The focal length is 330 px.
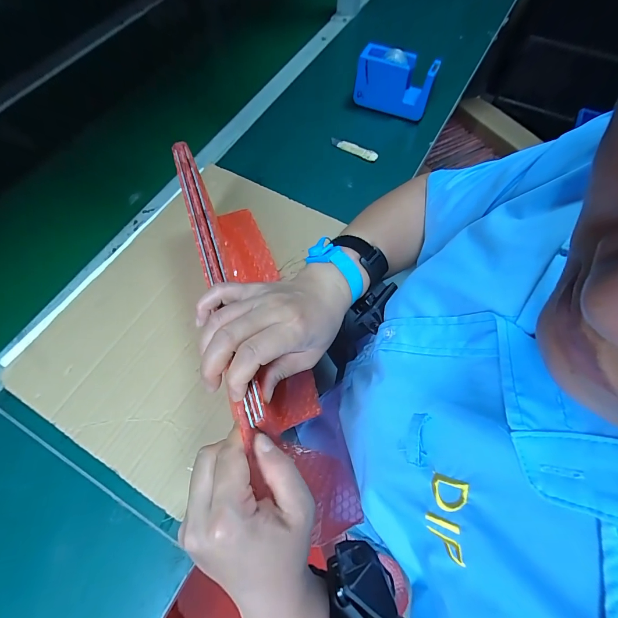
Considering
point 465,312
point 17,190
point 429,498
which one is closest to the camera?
point 429,498

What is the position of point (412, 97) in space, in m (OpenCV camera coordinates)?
(0.180, -0.369, 0.570)

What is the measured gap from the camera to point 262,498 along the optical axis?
23.6 centimetres

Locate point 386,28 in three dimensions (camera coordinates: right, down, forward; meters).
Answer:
(0.207, -0.748, 0.871)

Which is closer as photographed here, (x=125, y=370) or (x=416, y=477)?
(x=416, y=477)

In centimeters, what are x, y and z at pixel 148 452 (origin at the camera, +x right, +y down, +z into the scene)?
(-17.2, 15.4, 35.1)

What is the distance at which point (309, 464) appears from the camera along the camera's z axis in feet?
1.197

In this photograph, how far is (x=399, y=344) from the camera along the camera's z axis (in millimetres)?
282

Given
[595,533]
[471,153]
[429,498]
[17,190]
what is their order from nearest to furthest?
[595,533] → [429,498] → [17,190] → [471,153]

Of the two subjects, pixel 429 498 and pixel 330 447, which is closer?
pixel 429 498

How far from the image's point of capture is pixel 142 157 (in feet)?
2.616

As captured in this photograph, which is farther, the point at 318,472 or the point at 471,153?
the point at 471,153

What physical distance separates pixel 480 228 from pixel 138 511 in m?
0.430

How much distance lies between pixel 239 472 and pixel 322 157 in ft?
1.637

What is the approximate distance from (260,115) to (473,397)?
1.989 ft

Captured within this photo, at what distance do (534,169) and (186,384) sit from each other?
0.404m

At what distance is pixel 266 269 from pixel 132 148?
1.968ft

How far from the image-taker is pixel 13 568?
0.320m

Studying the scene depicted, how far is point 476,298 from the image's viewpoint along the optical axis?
23.8cm

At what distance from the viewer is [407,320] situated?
0.287 m

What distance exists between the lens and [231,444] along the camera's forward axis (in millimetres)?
234

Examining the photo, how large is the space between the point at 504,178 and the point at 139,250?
450 mm

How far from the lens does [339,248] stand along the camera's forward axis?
33.0 cm
